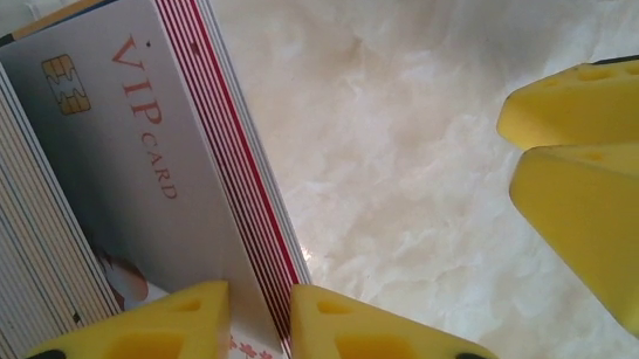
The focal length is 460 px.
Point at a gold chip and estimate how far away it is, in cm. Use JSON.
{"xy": [63, 82], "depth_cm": 8.3}
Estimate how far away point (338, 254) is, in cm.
18.9
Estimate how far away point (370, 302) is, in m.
0.199
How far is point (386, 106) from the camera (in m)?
0.190
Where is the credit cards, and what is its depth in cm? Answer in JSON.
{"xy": [125, 146], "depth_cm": 8.2}
